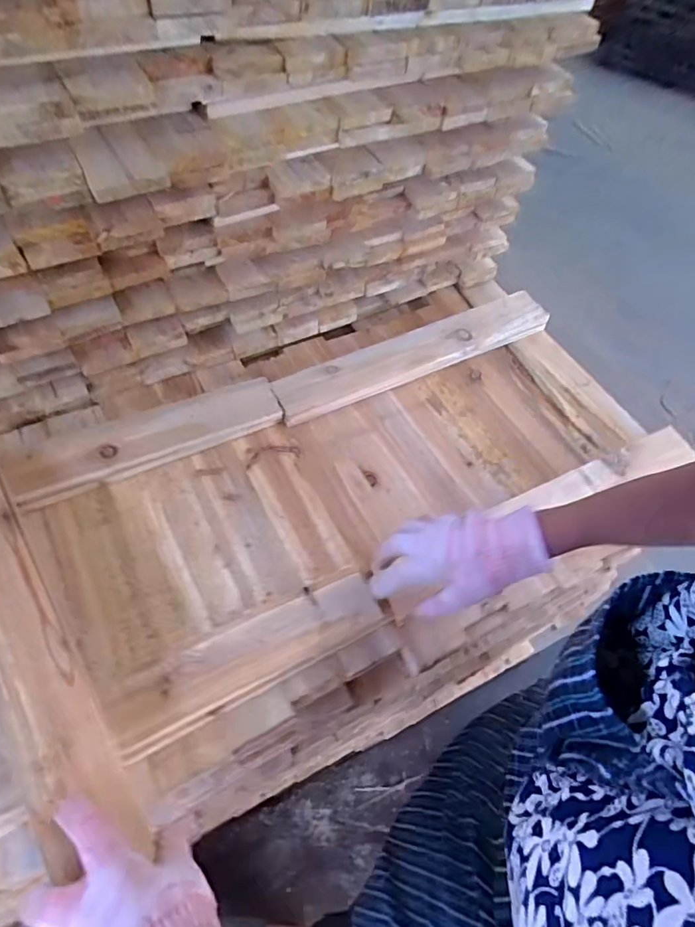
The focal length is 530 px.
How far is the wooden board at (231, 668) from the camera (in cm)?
56.5
